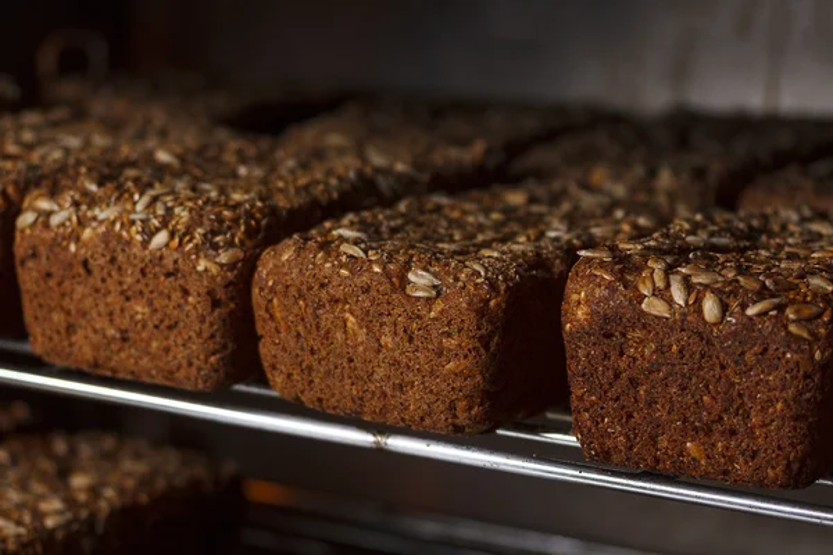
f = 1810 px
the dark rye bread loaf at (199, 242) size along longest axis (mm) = 190
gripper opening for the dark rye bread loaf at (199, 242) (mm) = 89
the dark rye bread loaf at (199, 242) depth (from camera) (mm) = 645
